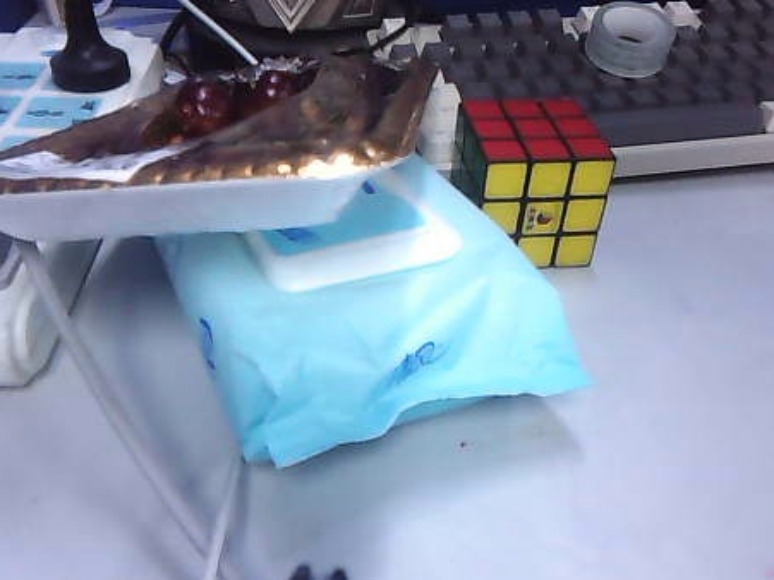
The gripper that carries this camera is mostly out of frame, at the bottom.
Input: How far off is the colour cube from the hand's fingertips?
(A) 2.7 centimetres
(B) 24.5 centimetres
(C) 5.7 centimetres
(D) 11.8 centimetres
Output: B
Input: The light-blue tissue pack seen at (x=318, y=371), left or right of the fingertips, and how much?
Output: 1.6 centimetres to the left
Input: Range to the light-blue tissue pack?
(A) 24.0 centimetres
(B) 13.9 centimetres
Output: A
